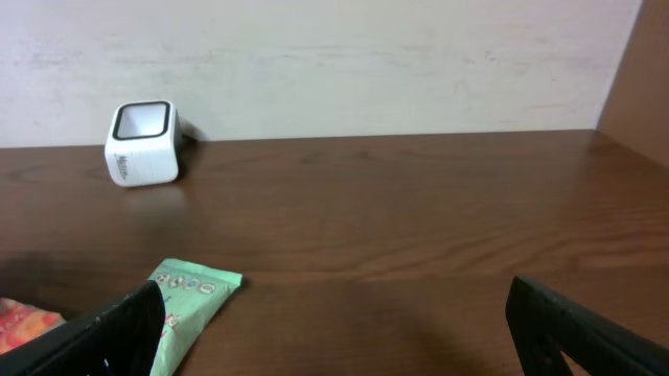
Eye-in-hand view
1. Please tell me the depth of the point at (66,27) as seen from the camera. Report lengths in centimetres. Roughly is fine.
51 centimetres.
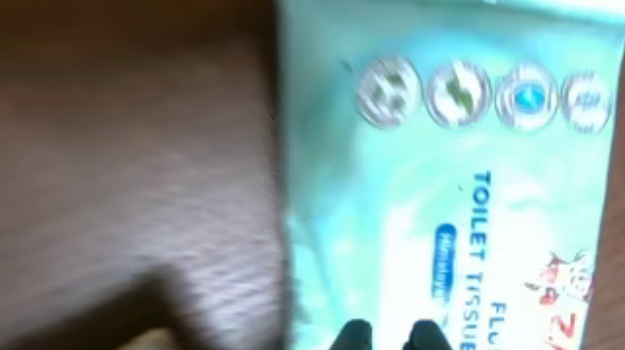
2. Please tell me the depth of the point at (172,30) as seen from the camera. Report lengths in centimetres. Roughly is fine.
14 centimetres.
